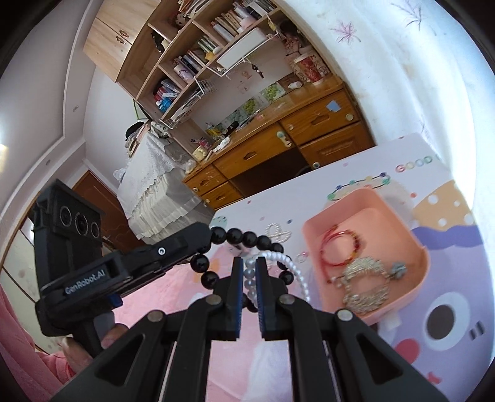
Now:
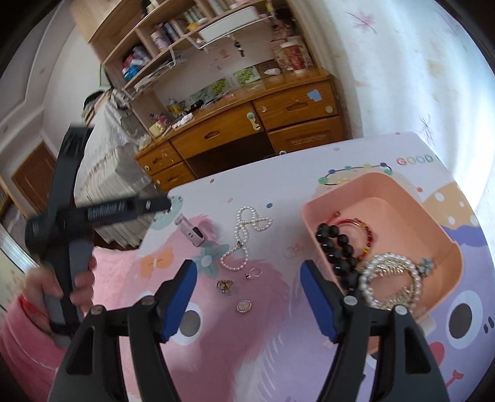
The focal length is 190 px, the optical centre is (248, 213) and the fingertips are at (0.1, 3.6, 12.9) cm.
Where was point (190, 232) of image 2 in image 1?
[231, 247]
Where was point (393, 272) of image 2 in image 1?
[368, 274]
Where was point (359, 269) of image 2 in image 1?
[344, 272]
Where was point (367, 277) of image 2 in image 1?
[345, 278]
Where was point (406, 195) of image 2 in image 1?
[385, 206]
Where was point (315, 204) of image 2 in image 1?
[314, 221]
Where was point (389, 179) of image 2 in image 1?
[373, 193]
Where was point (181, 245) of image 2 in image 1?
[225, 256]
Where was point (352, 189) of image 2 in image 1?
[344, 205]
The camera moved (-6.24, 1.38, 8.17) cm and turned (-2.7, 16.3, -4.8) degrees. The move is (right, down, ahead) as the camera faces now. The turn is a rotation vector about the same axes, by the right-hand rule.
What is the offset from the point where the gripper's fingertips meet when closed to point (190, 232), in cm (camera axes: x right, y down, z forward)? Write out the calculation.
Match in image 1: (231, 247)
Lens distortion: too large to triangulate
Estimated depth ≈ 29.0 cm
Right of the camera ≈ -9.3 cm
Down from the camera ≈ 3.1 cm
Offset = (right, down, depth) - fingertips = (-9.3, 3.1, 29.0) - (0.1, 3.6, 12.9) = (-9.4, -0.5, 16.1) cm
Between the fingers? no
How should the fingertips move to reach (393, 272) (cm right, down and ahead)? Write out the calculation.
Match in image 1: (368, 274)
Lens distortion: too large to triangulate
Estimated depth ≈ 14.5 cm
Right of the camera ≈ 14.8 cm
Down from the camera ≈ 6.1 cm
Offset = (right, down, depth) - fingertips = (14.8, 6.1, 14.5) - (0.1, 3.6, 12.9) = (14.7, 2.5, 1.6) cm
Between the fingers? no
